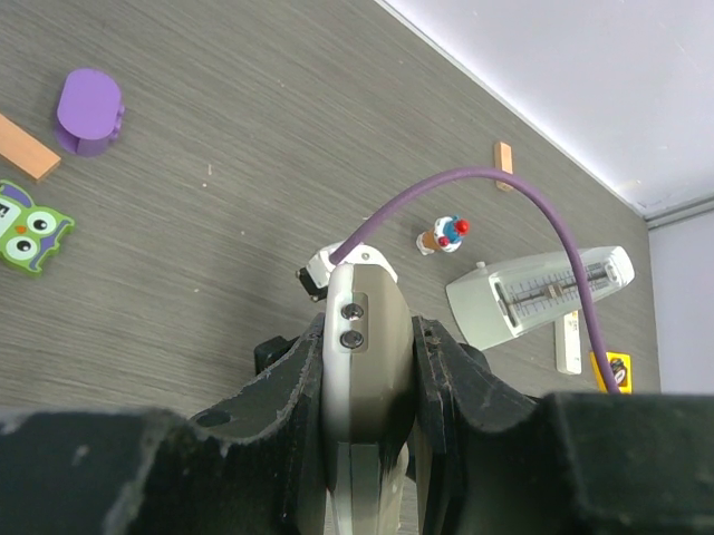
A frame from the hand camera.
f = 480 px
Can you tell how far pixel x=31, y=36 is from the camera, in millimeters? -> Around 412 mm.
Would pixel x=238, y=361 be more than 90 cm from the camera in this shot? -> no
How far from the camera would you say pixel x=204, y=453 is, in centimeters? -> Roughly 4.0 cm from the viewpoint.
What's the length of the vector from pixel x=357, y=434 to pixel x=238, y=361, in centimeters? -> 34.8 cm or so.
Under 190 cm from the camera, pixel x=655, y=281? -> yes
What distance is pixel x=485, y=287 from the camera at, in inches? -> Around 21.9 in.
